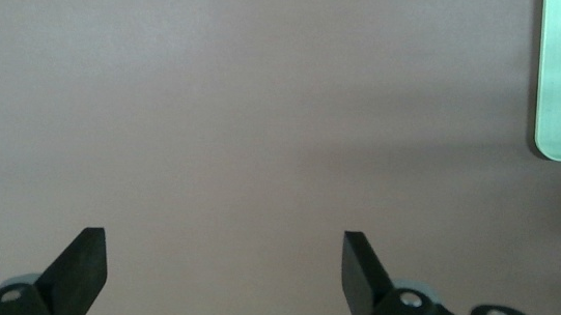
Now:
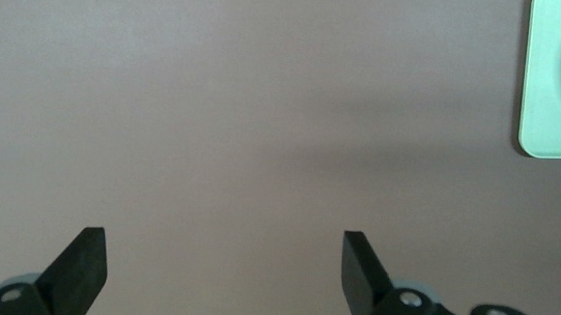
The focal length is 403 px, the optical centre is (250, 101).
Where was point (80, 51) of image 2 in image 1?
[60, 60]
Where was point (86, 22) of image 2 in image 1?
[65, 30]
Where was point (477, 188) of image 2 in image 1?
[489, 195]
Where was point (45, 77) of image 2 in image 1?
[25, 88]
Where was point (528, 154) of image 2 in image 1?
[546, 157]
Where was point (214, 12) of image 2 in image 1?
[196, 15]
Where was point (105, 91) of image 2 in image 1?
[87, 101]
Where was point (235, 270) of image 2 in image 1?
[229, 287]
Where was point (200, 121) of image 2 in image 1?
[186, 130]
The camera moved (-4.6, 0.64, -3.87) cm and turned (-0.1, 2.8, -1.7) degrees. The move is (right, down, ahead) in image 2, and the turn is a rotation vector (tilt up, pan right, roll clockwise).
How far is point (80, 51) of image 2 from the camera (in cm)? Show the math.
Match in image 1: (60, 60)
Lens distortion: small
Without the rotation = (60, 60) rotated by (0.1, -2.8, 1.7) degrees = (37, 52)
Shift in x = 37 − 80 = -43 px
Pixels from centre = 37 − 250 = -213 px
Depth = (focal length × move right − pixels from centre × move ahead) ÷ shift = (403 × (-4.6) − (-213) × (-3.87)) ÷ (-43) = (-1853.8 − 824.31) ÷ (-43) = -2678.11 ÷ (-43) = 62.3 cm
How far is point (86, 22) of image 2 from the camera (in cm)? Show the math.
Match in image 1: (65, 30)
Lens distortion: small
Without the rotation = (65, 30) rotated by (0.1, -2.8, 1.7) degrees = (43, 22)
Shift in x = 43 − 86 = -43 px
Pixels from centre = 43 − 250 = -207 px
Depth = (focal length × move right − pixels from centre × move ahead) ÷ shift = (403 × (-4.6) − (-207) × (-3.87)) ÷ (-43) = (-1853.8 − 801.09) ÷ (-43) = -2654.89 ÷ (-43) = 61.7 cm
